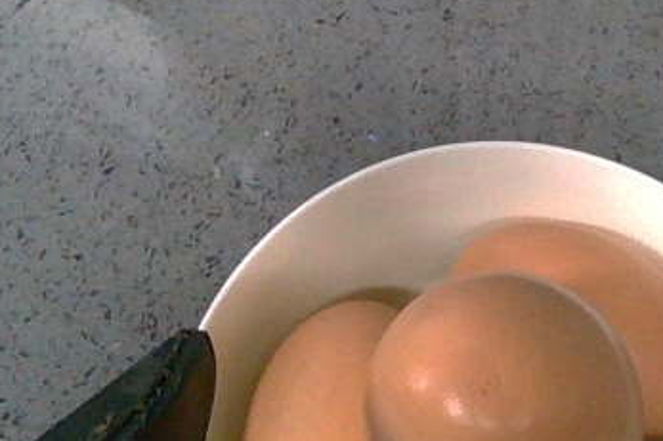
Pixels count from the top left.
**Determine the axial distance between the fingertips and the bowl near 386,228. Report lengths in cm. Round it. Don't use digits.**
Six centimetres

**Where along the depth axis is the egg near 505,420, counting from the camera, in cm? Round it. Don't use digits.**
Ten centimetres

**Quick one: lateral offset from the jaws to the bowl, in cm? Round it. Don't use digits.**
Left: two centimetres

